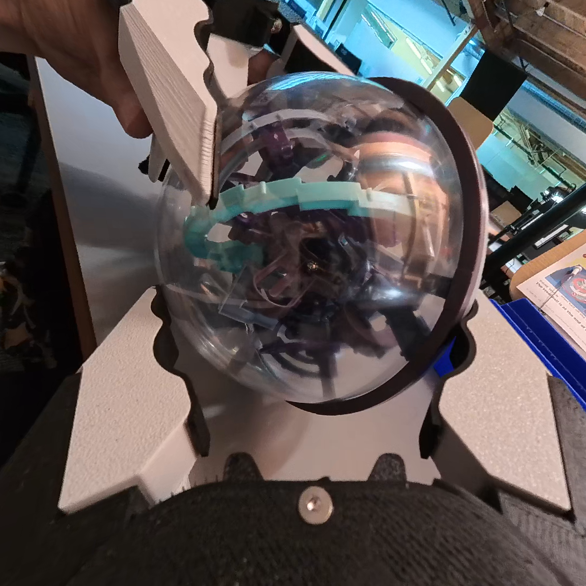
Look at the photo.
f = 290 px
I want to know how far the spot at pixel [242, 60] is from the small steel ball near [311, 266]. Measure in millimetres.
Around 133 millimetres
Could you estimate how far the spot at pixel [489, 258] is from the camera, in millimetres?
Around 831 millimetres
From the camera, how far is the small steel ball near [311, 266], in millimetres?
Around 98 millimetres
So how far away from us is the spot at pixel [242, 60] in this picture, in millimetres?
Around 160 millimetres
